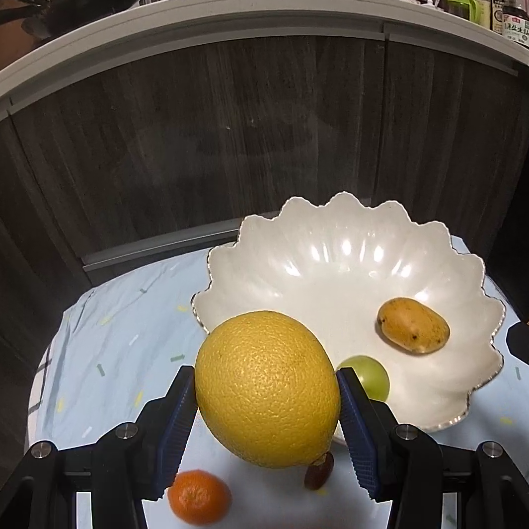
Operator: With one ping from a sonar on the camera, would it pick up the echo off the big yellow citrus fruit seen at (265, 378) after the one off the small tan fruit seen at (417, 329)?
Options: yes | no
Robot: no
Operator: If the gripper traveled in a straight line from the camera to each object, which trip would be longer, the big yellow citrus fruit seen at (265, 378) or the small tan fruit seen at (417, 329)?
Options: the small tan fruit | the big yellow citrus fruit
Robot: the small tan fruit
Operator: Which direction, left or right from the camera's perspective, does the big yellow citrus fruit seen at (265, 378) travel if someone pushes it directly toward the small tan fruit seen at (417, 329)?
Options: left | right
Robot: right
